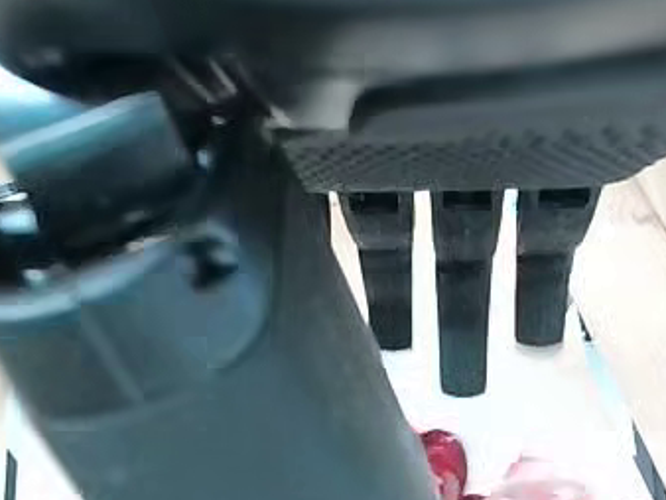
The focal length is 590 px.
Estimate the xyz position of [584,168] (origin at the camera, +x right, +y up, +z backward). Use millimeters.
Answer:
(31, 10, -72)

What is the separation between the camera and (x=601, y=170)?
73mm

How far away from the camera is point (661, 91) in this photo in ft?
0.171

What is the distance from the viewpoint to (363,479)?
6.2 centimetres

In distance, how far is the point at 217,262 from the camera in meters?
0.052

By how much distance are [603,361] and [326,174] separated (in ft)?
0.730

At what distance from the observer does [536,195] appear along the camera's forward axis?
118mm

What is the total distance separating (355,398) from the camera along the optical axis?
6.3 cm

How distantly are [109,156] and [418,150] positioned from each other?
0.033m

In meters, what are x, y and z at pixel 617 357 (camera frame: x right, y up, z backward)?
(0.129, -0.047, -0.255)

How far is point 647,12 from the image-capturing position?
4.6 centimetres

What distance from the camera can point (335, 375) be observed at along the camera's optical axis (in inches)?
2.37

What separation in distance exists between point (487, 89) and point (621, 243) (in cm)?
27.3

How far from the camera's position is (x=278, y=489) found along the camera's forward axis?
57 millimetres

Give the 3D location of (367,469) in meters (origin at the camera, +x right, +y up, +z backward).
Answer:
(0.004, -0.024, -0.063)

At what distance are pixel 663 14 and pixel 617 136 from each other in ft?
0.055

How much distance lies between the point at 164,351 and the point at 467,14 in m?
0.036

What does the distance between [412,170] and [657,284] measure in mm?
245
